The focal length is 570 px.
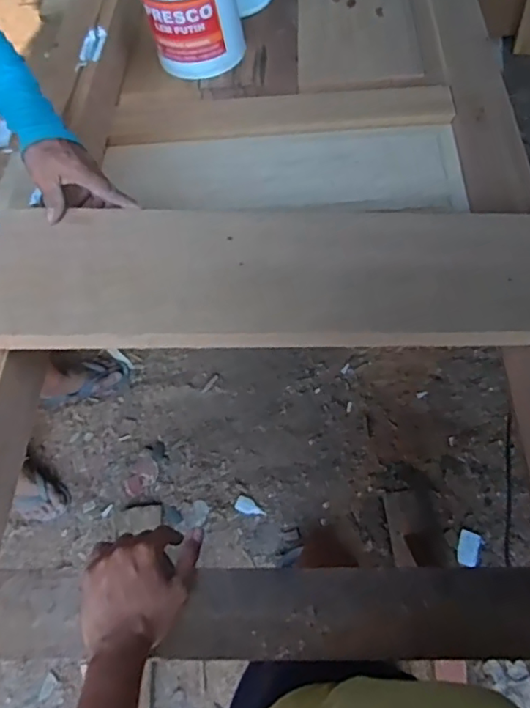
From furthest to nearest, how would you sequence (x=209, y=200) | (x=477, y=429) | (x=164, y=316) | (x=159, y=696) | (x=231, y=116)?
(x=477, y=429)
(x=159, y=696)
(x=231, y=116)
(x=209, y=200)
(x=164, y=316)

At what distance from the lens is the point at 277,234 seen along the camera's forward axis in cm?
74.1

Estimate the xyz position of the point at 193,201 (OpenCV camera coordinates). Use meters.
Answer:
(-0.114, -0.251, 0.909)

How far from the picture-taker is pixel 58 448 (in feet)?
5.42

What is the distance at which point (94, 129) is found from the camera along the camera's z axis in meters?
0.94

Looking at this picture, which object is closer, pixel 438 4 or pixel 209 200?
pixel 209 200

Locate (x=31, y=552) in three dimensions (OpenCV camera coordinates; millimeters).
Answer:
(-576, 481, 1552)

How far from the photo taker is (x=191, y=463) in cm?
158.9

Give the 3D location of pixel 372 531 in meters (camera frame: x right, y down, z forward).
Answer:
(0.269, 0.421, 1.438)

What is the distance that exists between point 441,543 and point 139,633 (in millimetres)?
988

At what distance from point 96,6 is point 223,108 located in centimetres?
32.3

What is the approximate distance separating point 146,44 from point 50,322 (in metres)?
0.72

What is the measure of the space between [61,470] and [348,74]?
1243 millimetres

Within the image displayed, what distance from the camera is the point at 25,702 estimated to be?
1390mm

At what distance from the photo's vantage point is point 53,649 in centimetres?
66.1

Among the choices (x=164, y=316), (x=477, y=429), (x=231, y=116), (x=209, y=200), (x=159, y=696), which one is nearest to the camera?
(x=164, y=316)

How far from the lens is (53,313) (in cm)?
68.6

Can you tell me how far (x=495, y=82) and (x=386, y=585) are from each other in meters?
0.82

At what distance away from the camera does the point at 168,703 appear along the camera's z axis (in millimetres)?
1357

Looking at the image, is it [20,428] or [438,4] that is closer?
[20,428]

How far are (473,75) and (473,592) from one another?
832 millimetres

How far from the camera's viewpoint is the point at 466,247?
2.312ft

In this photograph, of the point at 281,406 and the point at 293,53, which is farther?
the point at 281,406
